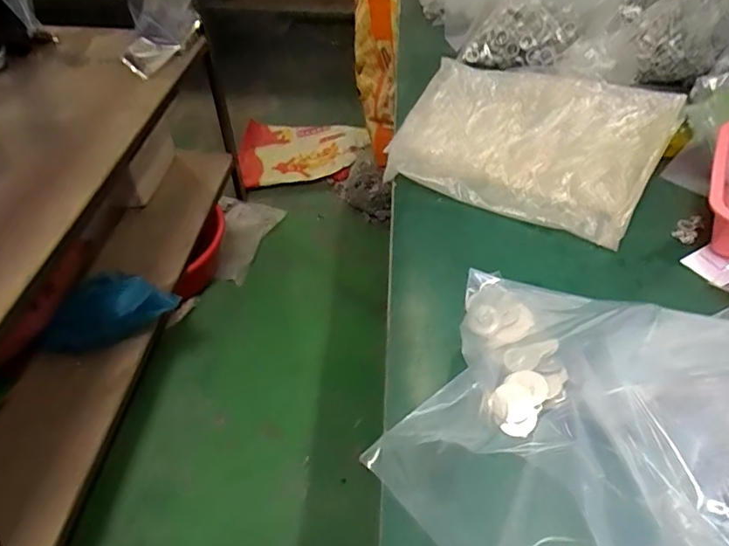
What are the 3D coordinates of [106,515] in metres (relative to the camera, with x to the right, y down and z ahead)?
(-0.545, 0.512, 1.034)

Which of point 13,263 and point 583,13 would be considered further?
point 583,13

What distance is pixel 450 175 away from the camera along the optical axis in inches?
28.14

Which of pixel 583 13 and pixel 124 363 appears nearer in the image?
pixel 583 13

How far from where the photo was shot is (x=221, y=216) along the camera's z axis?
62.28 inches

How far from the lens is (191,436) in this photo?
117.9cm

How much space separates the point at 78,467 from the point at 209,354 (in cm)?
39.7

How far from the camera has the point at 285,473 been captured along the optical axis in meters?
1.15

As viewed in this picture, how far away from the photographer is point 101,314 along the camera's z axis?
1.05 m

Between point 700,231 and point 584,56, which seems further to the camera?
point 584,56

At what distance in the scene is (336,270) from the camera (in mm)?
1499

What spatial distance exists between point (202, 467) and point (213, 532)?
0.15 metres

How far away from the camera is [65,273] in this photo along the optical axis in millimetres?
1202

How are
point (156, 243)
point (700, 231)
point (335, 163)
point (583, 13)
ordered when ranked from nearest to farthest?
1. point (700, 231)
2. point (583, 13)
3. point (156, 243)
4. point (335, 163)

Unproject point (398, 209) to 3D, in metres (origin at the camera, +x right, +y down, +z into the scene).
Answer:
(0.044, -0.082, 0.661)

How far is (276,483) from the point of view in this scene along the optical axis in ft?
3.70

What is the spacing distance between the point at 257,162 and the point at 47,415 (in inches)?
46.23

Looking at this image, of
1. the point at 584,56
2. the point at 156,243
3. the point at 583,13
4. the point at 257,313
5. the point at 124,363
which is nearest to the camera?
the point at 584,56

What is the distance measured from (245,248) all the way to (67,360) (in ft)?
2.09

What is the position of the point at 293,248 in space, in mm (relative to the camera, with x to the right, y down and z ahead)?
(-227, -78, 1613)

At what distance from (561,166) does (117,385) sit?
37.76 inches

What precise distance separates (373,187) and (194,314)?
0.68 m

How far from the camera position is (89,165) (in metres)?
1.15
